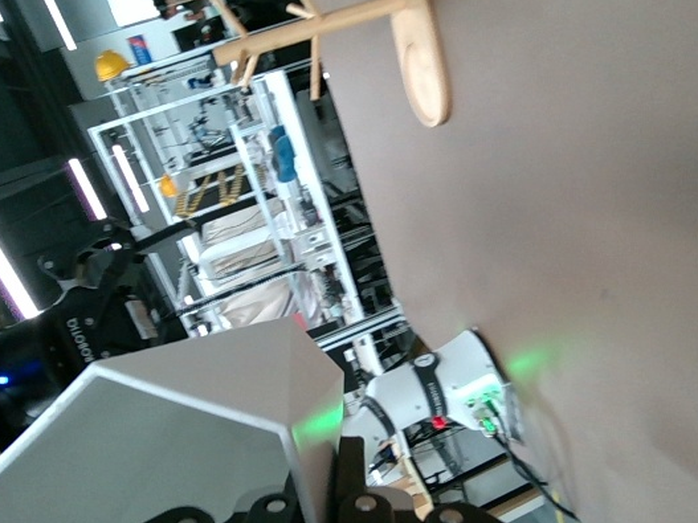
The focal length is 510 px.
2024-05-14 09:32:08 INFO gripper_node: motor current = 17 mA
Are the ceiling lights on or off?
The ceiling lights are on.

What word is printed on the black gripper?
ROBOTIQ

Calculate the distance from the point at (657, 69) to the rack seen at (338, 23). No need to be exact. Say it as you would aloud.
Forty-six centimetres

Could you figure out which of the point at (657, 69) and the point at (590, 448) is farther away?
The point at (590, 448)

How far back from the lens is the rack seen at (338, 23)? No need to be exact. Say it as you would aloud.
Seventy-three centimetres

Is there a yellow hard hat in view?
Yes, at the upper left.

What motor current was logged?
The logged motor current was 17 mA.

